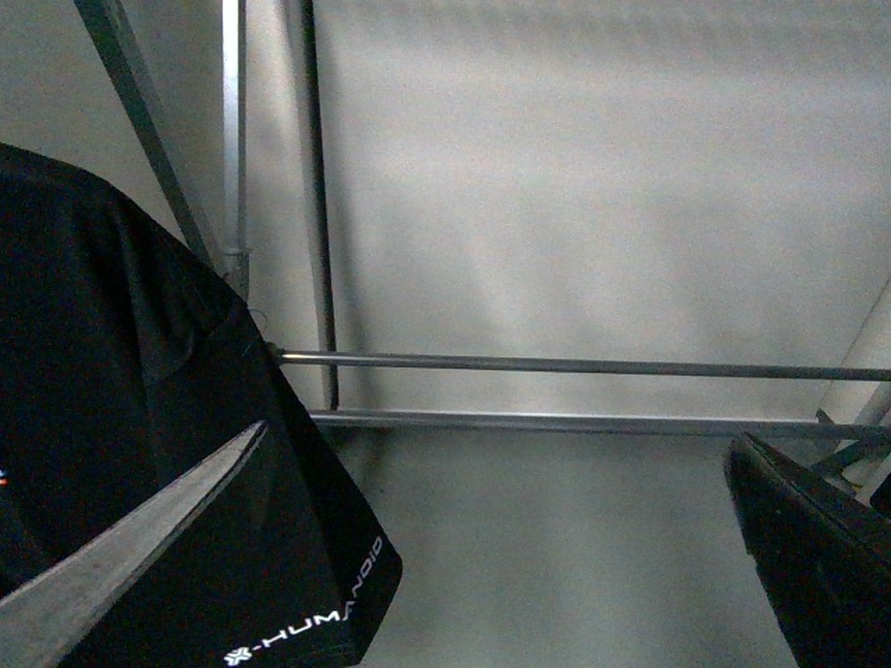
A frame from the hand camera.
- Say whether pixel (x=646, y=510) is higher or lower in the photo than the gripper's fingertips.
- lower
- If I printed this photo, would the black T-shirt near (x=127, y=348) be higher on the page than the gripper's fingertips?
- yes
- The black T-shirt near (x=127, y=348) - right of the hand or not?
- no
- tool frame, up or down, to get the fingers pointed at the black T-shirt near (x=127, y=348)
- down
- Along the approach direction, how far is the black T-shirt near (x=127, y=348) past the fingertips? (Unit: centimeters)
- around 16.2 centimeters
